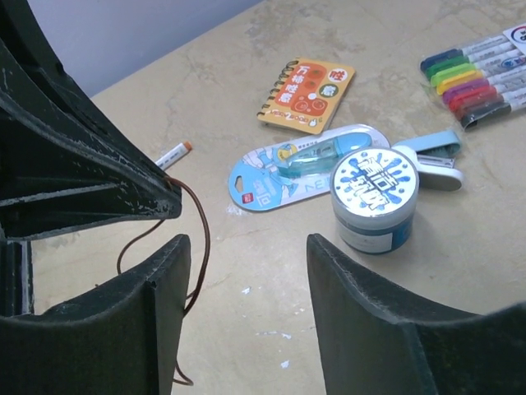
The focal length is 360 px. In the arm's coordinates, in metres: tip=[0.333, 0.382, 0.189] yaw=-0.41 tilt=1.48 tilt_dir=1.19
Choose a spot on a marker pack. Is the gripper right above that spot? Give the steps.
Marker pack: pixel (522, 67)
Spot straight below the gripper: (313, 334)
Gap right in the image ≈ 0.229 m
Gap up in the image ≈ 0.227 m
Image right, in the arm's axes = (cos(yaw), sin(yaw)) = (cos(-0.41), sin(-0.41)) = (0.917, -0.399)
Image up, in the arm's axes = (-sin(yaw), cos(yaw)) = (0.399, 0.917)
Move = gap right × image right + gap up × image up = 0.229 × (0.917, -0.399) + 0.227 × (0.399, 0.917) = (0.301, 0.117) m
Goal = tip + move = (0.333, 0.382) + (0.301, 0.117) = (0.634, 0.499) m
Length of the move = √(0.301² + 0.117²) = 0.323 m
Lined up (within 0.02 m)? 0.323 ≥ 0.02, so no
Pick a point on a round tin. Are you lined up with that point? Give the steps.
Round tin: pixel (374, 180)
Spot straight below the gripper: (313, 334)
Gap right in the image ≈ 0.066 m
Gap up in the image ≈ 0.090 m
Image right, in the arm's axes = (cos(yaw), sin(yaw)) = (cos(-0.41), sin(-0.41)) = (0.917, -0.399)
Image up, in the arm's axes = (-sin(yaw), cos(yaw)) = (0.399, 0.917)
Move = gap right × image right + gap up × image up = 0.066 × (0.917, -0.399) + 0.090 × (0.399, 0.917) = (0.096, 0.056) m
Goal = tip + move = (0.333, 0.382) + (0.096, 0.056) = (0.429, 0.438) m
Length of the move = √(0.096² + 0.056²) = 0.111 m
Lined up (within 0.02 m)? 0.111 ≥ 0.02, so no
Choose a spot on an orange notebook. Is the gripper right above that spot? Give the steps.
Orange notebook: pixel (304, 99)
Spot straight below the gripper: (313, 334)
Gap right in the image ≈ 0.018 m (measured parallel to the ground, though from here the point appears left of the landing spot)
Gap up in the image ≈ 0.253 m
Image right, in the arm's axes = (cos(yaw), sin(yaw)) = (cos(-0.41), sin(-0.41)) = (0.917, -0.399)
Image up, in the arm's axes = (-sin(yaw), cos(yaw)) = (0.399, 0.917)
Move = gap right × image right + gap up × image up = 0.018 × (0.917, -0.399) + 0.253 × (0.399, 0.917) = (0.117, 0.225) m
Goal = tip + move = (0.333, 0.382) + (0.117, 0.225) = (0.450, 0.607) m
Length of the move = √(0.117² + 0.225²) = 0.254 m
Lined up (within 0.02 m)? 0.254 ≥ 0.02, so no
